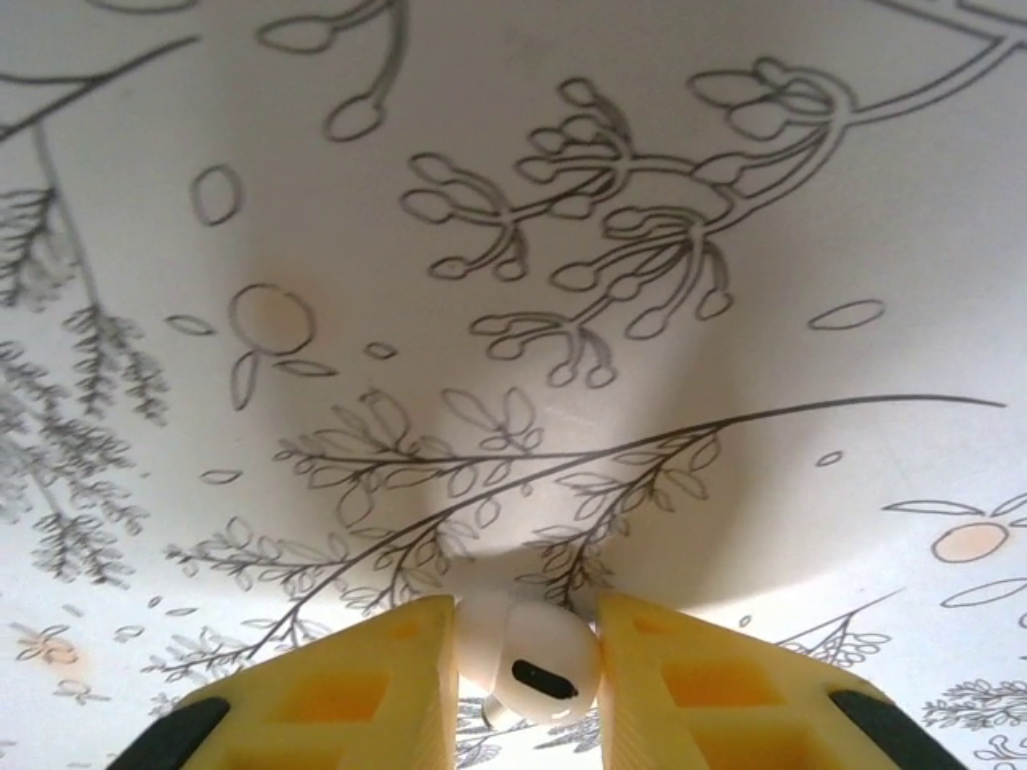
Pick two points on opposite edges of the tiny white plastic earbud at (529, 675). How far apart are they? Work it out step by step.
Physical span: about 1.5 cm
Endpoints: (525, 602), (532, 720)
Span in pixels = sqrt((532 - 525)^2 + (720 - 602)^2) = 118 px
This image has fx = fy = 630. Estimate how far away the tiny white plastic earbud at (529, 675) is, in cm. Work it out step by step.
Distance = focal length * physical span / span in pixels = 630 * 1.5 / 118 = 8.0 cm
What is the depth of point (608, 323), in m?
0.064
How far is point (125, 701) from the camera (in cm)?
12.7
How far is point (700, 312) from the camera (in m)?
0.062
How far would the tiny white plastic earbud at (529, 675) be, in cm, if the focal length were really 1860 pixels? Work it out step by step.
Distance = focal length * physical span / span in pixels = 1860 * 1.5 / 118 = 23.6 cm
